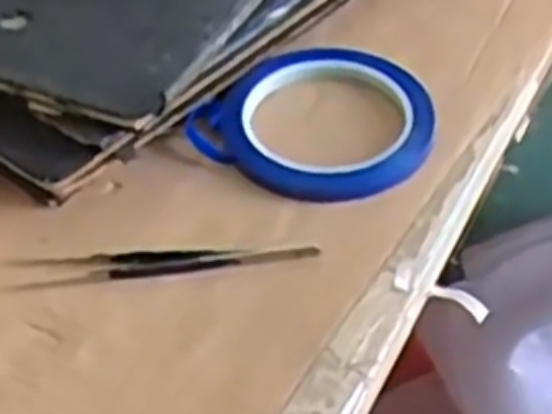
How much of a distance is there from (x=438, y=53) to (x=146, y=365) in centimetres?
23.3

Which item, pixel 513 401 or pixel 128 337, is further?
pixel 513 401

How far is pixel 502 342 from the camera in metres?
1.014

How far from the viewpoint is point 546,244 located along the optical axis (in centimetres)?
102.5

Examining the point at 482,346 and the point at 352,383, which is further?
the point at 482,346

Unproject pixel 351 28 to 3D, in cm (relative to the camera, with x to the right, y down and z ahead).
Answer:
(4.0, -9.3, 57.1)

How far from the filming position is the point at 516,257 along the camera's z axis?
1.037 m

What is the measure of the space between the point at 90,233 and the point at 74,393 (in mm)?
81

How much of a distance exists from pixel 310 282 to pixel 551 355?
59.1 cm

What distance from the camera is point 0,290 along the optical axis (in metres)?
0.465

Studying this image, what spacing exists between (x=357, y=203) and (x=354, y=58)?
9.7 cm

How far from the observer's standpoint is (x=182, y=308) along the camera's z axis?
1.491 ft

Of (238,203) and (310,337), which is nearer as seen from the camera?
(310,337)

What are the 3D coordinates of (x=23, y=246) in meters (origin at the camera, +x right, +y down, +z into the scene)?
(-0.110, 0.017, 0.480)

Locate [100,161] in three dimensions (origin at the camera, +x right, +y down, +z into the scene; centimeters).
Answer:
(-7.7, -2.0, 48.4)

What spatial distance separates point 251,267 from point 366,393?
0.255ft

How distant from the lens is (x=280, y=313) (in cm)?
45.0

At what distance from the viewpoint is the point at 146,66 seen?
0.490m

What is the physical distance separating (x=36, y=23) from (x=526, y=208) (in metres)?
1.089

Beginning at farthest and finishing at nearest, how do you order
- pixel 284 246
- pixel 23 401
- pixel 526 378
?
pixel 526 378
pixel 284 246
pixel 23 401

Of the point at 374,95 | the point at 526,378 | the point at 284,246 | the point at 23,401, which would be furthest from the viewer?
the point at 526,378

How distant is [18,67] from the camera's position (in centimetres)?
49.2

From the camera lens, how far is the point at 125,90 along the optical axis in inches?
18.83
